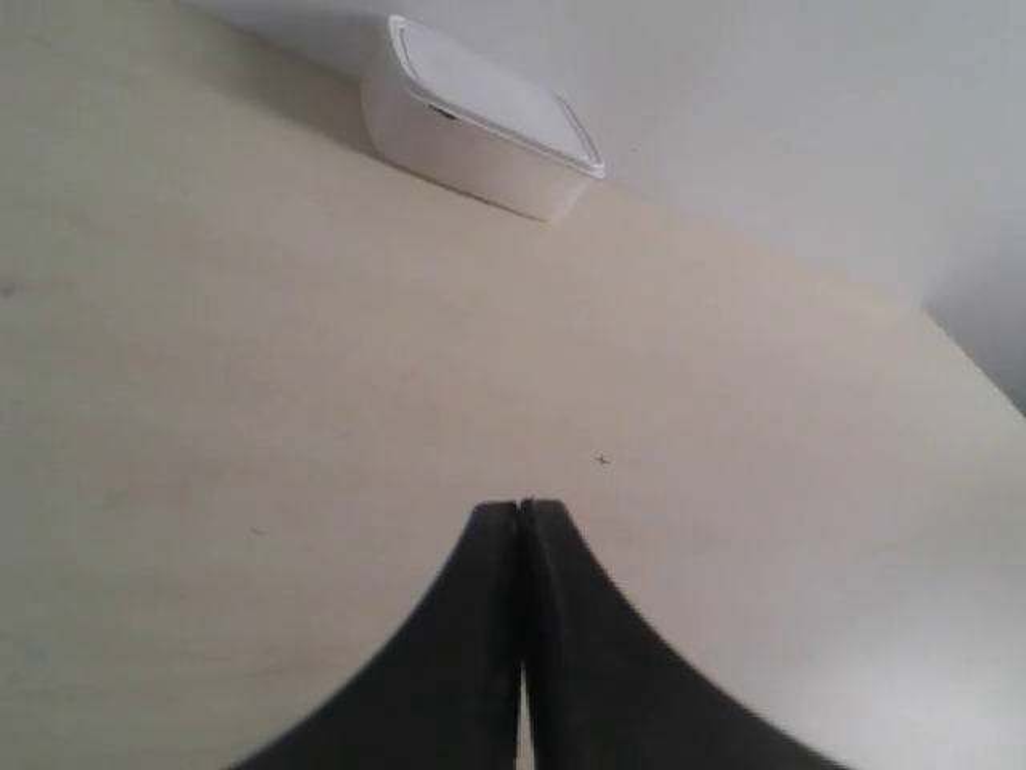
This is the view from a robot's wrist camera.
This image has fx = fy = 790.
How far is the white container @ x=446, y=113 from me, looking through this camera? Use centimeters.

54.6

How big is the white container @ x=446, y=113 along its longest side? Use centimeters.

18.9

